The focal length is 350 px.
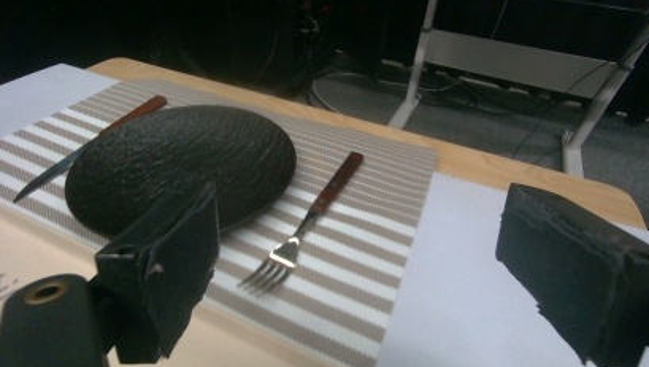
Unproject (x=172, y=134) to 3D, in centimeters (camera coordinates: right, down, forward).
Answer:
(-16.9, -5.5, 38.1)

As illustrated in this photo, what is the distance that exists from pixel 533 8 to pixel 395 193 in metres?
1.711

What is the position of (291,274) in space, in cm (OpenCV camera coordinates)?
(-2.6, 7.1, 27.1)

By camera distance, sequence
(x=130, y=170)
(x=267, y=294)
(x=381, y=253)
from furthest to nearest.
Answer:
(x=130, y=170), (x=381, y=253), (x=267, y=294)

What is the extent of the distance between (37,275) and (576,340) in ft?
1.066

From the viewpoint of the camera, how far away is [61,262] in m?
0.263

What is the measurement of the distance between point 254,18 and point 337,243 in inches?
56.09

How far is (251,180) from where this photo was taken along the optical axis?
0.333 meters

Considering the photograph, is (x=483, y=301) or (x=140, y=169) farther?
(x=140, y=169)

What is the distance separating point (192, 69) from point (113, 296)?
1707 millimetres

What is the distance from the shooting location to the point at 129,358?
67mm

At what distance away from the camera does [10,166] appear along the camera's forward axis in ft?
1.140

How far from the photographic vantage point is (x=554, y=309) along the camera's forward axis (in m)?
0.077

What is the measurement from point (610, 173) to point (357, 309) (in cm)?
167.0

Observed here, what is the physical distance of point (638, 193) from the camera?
1.358m

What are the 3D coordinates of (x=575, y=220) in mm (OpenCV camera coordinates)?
(53, 8, 72)

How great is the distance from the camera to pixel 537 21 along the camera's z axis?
62.88 inches

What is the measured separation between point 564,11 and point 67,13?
6.464ft

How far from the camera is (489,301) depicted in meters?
0.263

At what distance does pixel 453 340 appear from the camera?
238 mm

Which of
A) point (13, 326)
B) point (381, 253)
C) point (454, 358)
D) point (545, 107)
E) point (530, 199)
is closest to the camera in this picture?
point (13, 326)

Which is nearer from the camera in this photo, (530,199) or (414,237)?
(530,199)

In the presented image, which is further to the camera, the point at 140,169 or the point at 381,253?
the point at 140,169
